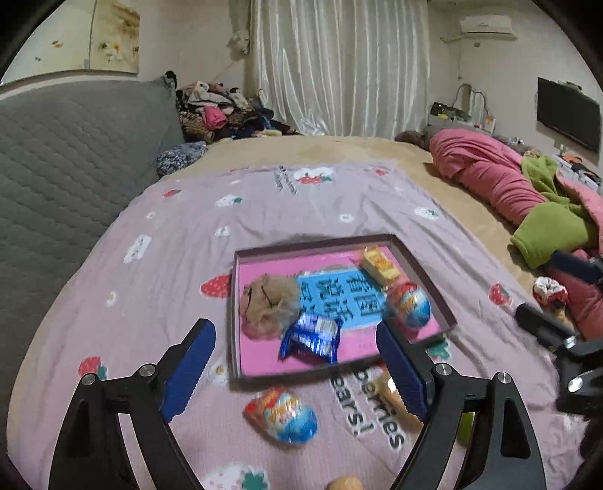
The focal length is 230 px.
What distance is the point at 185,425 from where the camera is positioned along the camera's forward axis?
19.2 centimetres

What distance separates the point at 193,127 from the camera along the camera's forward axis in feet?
4.373

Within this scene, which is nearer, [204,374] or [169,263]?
[204,374]

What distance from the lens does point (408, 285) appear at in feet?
0.981

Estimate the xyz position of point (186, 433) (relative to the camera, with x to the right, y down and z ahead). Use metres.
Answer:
(-0.126, 0.197, 0.184)

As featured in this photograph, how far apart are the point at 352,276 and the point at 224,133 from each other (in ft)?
5.204

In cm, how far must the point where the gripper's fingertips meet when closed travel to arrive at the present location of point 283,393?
12.9

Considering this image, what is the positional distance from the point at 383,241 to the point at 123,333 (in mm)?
498

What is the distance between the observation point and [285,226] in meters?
0.491

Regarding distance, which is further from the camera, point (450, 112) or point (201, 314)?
point (450, 112)

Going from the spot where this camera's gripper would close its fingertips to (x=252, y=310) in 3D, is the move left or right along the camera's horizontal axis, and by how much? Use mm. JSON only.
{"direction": "left", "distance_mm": 59}

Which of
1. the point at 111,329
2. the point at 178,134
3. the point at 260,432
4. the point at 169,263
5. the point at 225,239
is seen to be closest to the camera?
the point at 260,432

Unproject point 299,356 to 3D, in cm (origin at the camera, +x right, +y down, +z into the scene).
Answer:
(0.2, 12.4, 27.9)

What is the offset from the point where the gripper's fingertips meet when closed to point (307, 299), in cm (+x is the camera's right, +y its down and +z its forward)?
(1.5, 2.7, 22.2)

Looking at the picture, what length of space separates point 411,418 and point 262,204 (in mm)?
544

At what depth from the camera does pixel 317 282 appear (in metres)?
0.378

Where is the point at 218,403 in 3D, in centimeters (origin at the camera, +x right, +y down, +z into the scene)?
(-9.4, 17.0, 22.3)

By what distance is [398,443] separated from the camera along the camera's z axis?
0.572 ft

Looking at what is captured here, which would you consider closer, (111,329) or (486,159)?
(111,329)

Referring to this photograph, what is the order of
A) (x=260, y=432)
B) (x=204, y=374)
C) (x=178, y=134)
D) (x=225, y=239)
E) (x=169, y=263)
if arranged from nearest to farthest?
(x=260, y=432)
(x=204, y=374)
(x=169, y=263)
(x=225, y=239)
(x=178, y=134)

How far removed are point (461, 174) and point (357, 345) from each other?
846 mm

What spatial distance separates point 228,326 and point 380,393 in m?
0.224

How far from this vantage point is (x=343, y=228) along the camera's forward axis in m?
0.483

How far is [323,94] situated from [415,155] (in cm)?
151.0

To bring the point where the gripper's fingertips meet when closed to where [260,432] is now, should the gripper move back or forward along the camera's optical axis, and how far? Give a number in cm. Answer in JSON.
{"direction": "forward", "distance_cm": 6.9}

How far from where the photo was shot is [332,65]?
1.826 metres

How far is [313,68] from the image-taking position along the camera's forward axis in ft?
5.935
